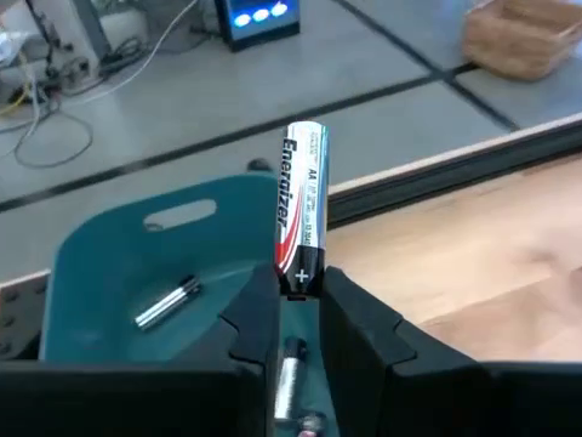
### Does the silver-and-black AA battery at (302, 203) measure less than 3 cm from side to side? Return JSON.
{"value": true}

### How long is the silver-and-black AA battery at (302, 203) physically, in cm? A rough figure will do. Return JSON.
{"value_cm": 5}

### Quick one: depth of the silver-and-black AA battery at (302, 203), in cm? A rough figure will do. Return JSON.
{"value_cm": 11}

